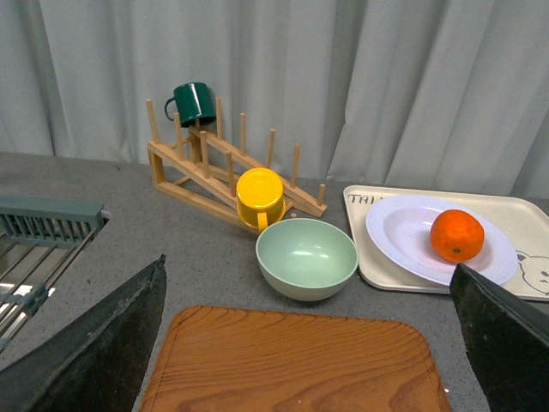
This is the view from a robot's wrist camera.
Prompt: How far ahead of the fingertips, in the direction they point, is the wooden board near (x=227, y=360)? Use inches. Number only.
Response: 6.4

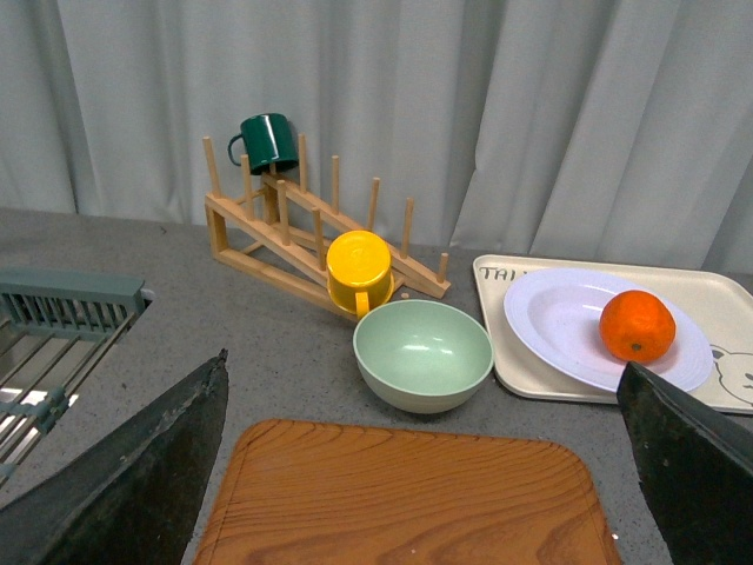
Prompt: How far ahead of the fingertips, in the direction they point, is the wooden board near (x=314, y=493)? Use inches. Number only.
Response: 6.4

